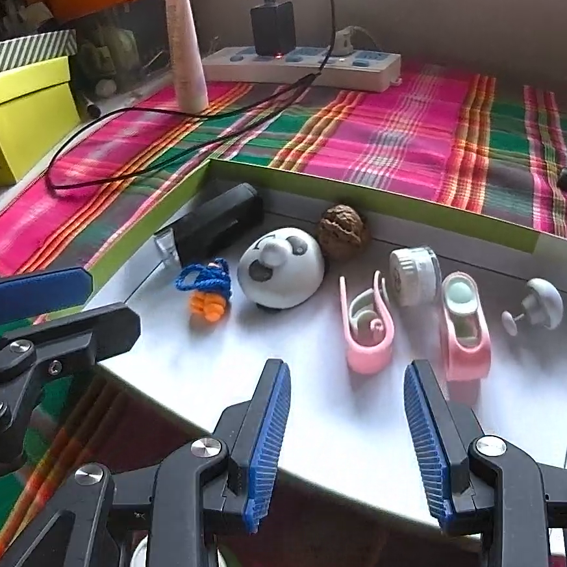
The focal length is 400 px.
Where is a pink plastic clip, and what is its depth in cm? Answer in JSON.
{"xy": [365, 317], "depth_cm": 18.0}
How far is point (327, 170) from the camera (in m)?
0.28
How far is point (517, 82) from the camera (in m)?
0.43
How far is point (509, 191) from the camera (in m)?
0.26
